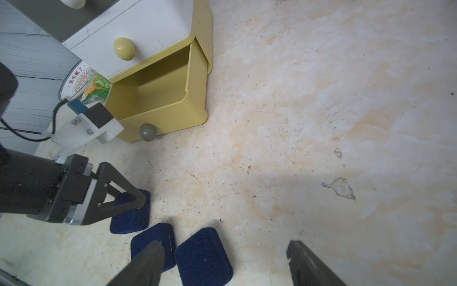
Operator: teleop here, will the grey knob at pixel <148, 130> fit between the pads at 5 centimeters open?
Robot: Yes.
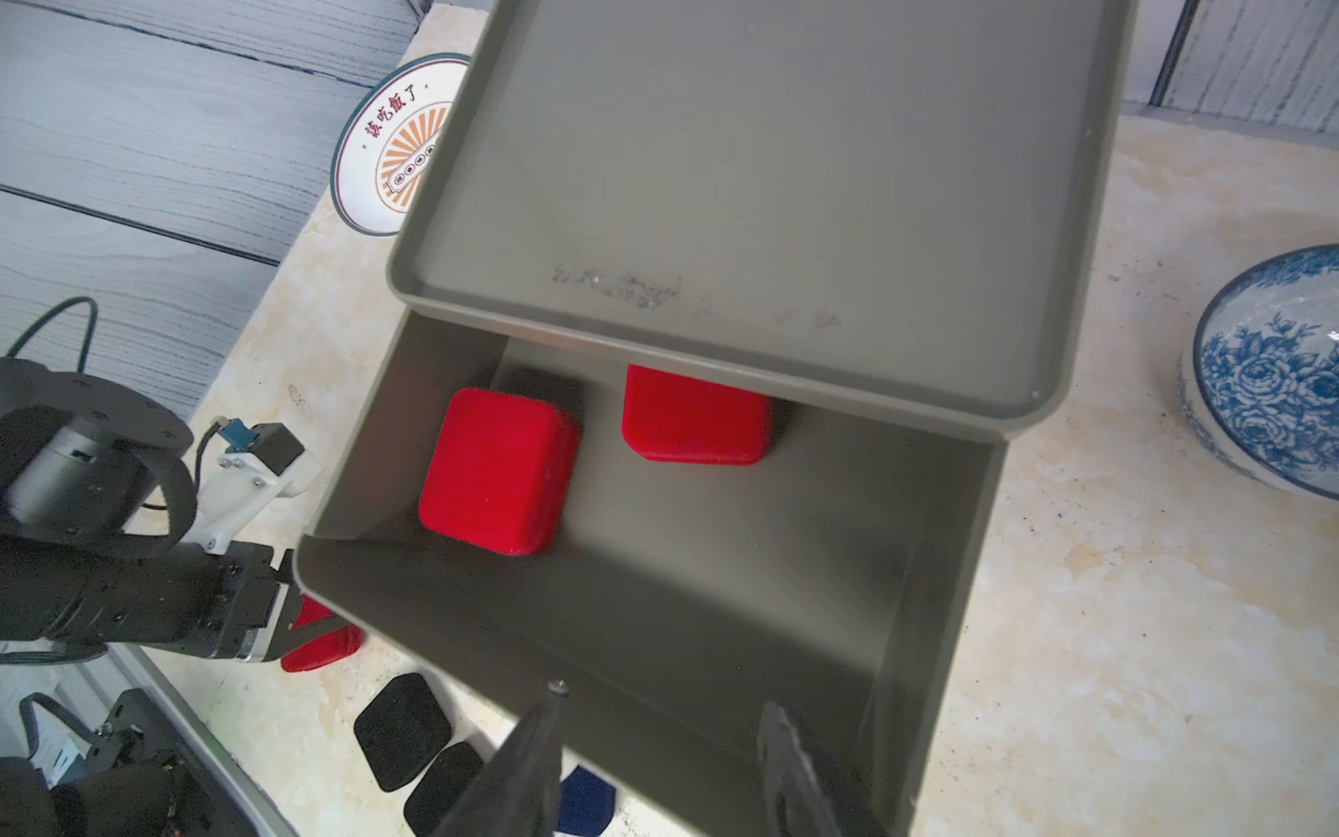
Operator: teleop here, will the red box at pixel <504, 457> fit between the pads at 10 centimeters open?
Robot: Yes.
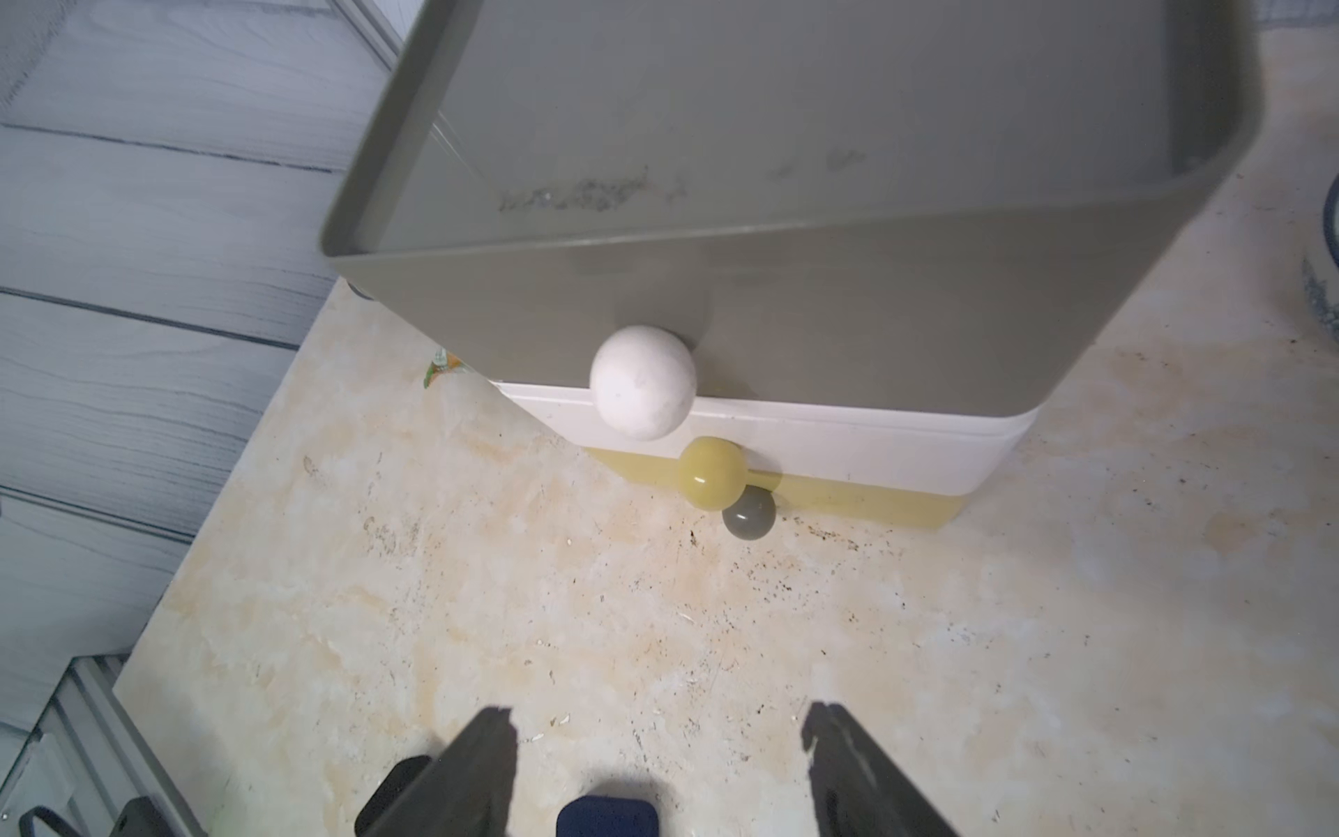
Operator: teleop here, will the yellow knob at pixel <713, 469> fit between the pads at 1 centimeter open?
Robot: No.
